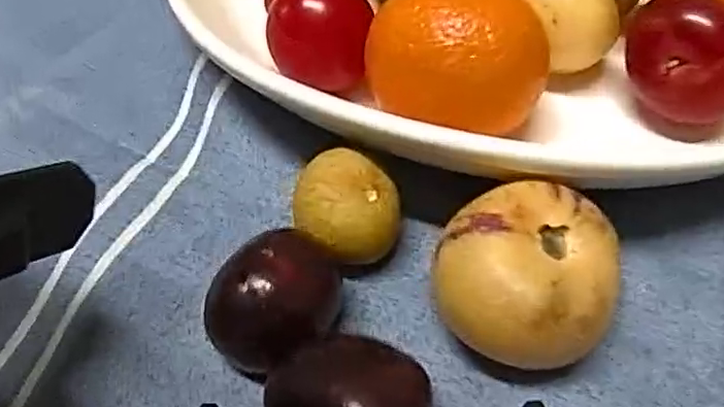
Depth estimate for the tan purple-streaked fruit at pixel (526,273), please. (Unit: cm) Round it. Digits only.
12

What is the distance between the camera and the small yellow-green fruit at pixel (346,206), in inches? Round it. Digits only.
6

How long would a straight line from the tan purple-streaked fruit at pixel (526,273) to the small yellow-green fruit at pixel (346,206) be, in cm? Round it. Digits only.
4

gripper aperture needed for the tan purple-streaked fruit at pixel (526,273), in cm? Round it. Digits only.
4

